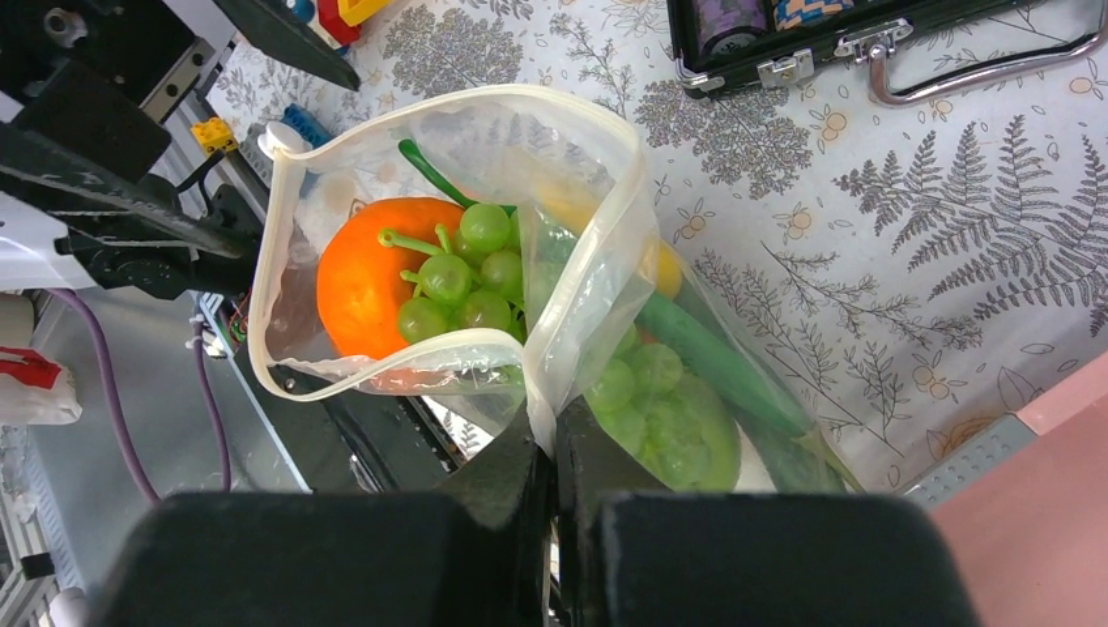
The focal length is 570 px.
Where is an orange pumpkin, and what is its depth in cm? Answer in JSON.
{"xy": [363, 290], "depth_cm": 21.0}
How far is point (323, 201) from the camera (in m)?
0.226
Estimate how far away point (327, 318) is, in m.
0.215
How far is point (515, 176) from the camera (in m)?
0.187
